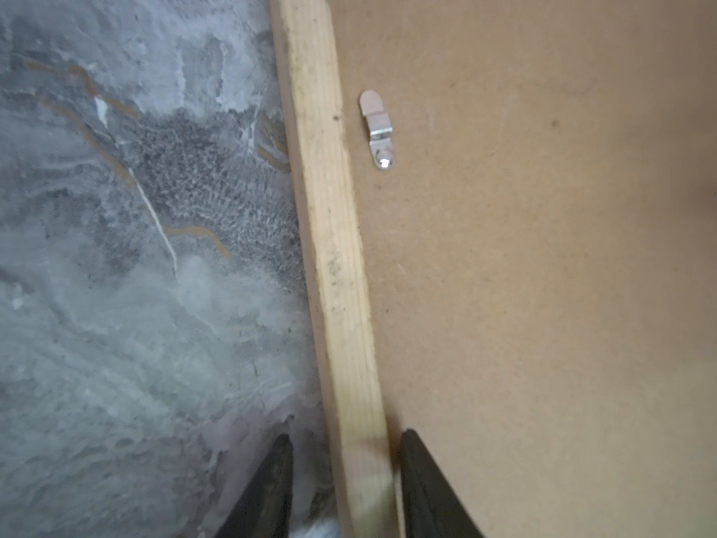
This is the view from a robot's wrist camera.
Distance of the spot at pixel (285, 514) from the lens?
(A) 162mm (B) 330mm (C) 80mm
(C)
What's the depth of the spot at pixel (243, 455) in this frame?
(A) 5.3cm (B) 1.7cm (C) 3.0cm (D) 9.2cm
(D)
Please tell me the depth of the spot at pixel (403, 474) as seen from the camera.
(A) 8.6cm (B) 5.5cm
(A)
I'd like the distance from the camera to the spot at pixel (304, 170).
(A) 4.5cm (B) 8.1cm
(B)
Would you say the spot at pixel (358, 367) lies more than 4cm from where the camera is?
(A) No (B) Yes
(B)
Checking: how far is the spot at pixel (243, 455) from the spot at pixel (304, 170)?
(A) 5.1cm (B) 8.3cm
(B)
